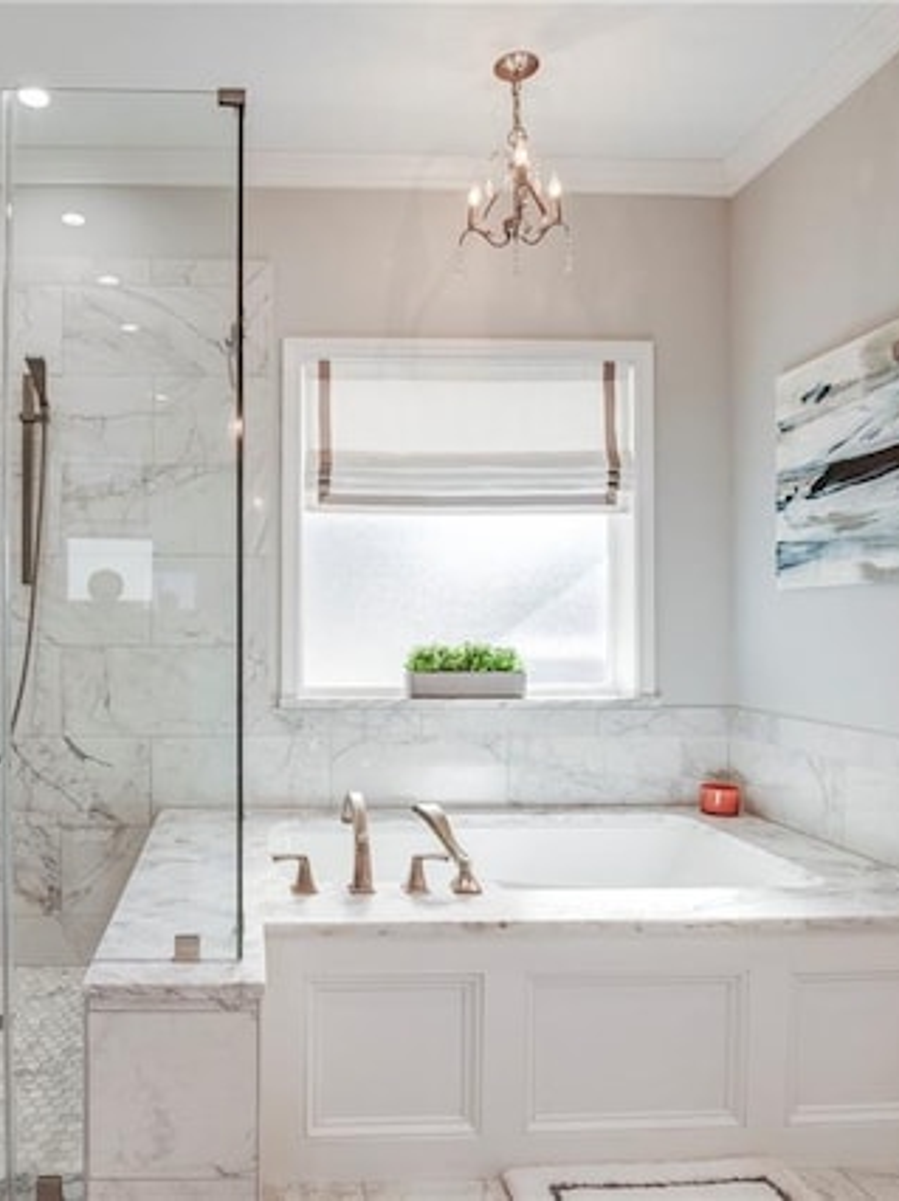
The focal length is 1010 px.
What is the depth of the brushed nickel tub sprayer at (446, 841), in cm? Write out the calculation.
Endpoints: (422, 802), (471, 896)
Actual span ≈ 24.0 cm
Span in the image = √((471 - 422)² + (896 - 802)²) = 106 px
Distance = focal length · actual span / span in the image = 1010 · 24.0 / 106 = 228.7 cm
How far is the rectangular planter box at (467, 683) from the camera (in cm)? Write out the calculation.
Endpoints: (406, 686), (526, 685)
Actual span ≈ 37.3 cm
Span in the image = √((526 - 406)² + (686 - 685)²) = 120 px
Distance = focal length · actual span / span in the image = 1010 · 37.3 / 120 = 313.9 cm
